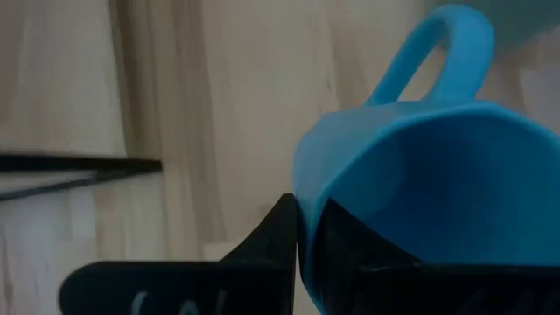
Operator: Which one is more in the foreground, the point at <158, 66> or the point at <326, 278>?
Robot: point at <326, 278>
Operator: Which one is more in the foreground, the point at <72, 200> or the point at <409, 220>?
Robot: point at <409, 220>
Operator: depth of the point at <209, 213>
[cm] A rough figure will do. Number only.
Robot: 24
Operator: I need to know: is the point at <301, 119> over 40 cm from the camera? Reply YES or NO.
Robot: NO.
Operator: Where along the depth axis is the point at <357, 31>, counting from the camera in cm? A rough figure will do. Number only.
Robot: 24
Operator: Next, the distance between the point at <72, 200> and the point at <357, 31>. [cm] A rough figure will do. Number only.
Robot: 30
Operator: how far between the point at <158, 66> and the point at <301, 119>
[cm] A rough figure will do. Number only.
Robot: 14
